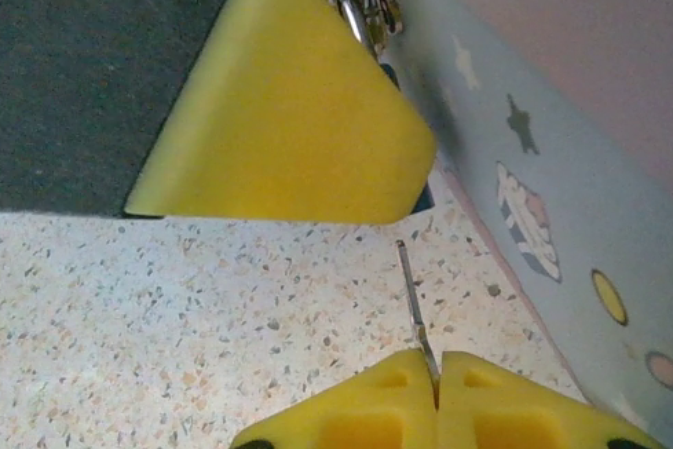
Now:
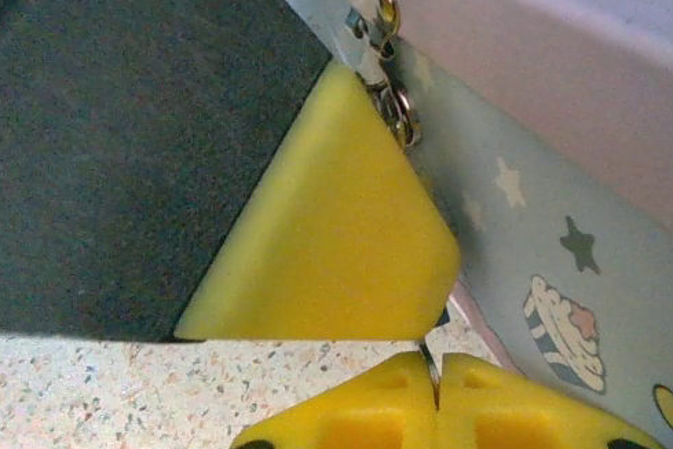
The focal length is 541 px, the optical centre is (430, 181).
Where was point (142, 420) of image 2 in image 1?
[199, 301]
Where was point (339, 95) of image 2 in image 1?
moved
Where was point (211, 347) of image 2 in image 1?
[254, 233]
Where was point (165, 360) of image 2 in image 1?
[215, 248]
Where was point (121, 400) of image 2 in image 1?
[180, 286]
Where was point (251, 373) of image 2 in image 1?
[292, 251]
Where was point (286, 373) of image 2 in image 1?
[325, 247]
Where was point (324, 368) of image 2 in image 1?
[359, 238]
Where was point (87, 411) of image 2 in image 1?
[152, 298]
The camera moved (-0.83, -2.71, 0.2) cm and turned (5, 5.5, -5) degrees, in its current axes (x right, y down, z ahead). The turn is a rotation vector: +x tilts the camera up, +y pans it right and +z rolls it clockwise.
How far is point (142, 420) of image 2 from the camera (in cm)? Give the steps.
Same point in image 1: (199, 301)
Lens distortion: small
Corrected for the turn = (199, 301) rotated by (-5, -5.5, 5) degrees = (116, 334)
Disparity in y = 334 - 420 = -86 px
Pixels from centre = 334 - 181 = 153 px
Depth = (focal length · move down - pixels from centre · move ahead) / disparity = (541 · (-2.71) - 153 · 0.2) / (-86) = (-1466.11 - 30.6) / (-86) = -1496.71 / (-86) = 17.4 cm
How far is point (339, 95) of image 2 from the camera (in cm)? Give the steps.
Same point in image 1: it moved, so can't triangulate
Depth by eye ≈ 6.1 cm
